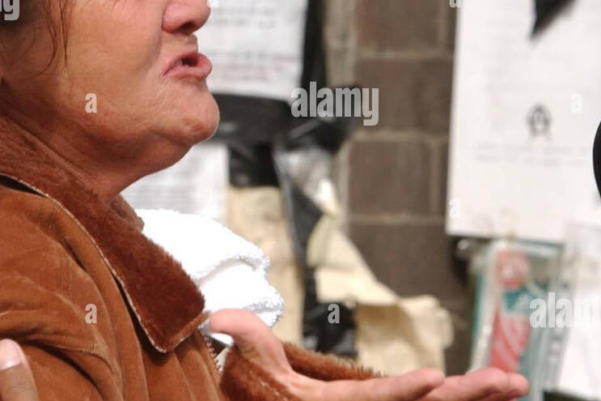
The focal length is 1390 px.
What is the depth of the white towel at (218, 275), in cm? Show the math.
Edge pixels: (137, 210), (276, 323)
Physical size ≈ 22.6 cm
Size in pixels = √((276 − 137)² + (323 − 210)²) = 179 px
Depth = focal length × physical size / size in pixels = 1390 × 22.6 / 179 = 175.5 cm
